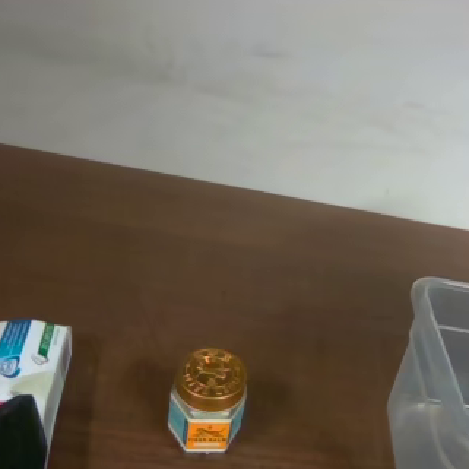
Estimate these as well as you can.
Q1. The small gold-lidded jar seen at (209,386) is on the left or the right of the end effector?
A1. left

Q2. Estimate the straight-line distance from the gripper tips to the box seen at (21,357). Use m. Just the number.
A2. 0.234

Q3. How much reach is still needed along the approach axis to get level with the small gold-lidded jar seen at (209,386) in m? Just the number.
A3. 0.127

